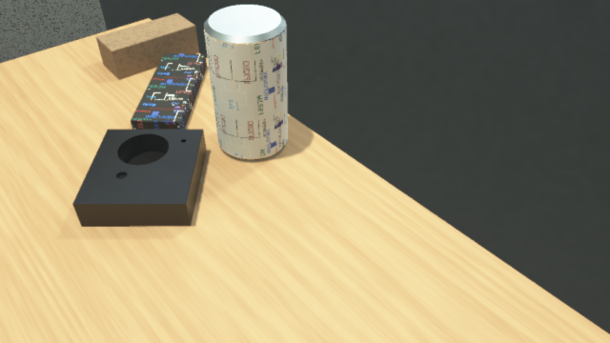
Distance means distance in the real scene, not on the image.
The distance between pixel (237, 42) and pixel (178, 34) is 23.0 cm.
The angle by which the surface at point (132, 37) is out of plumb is 90 degrees.
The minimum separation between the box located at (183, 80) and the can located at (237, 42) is 3.6 cm.
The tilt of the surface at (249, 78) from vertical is 0 degrees.
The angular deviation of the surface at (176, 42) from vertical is 0 degrees.
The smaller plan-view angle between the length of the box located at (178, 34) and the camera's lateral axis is 39 degrees.
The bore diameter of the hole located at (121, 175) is 0.9 cm.
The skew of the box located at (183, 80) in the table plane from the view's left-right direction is 88 degrees.
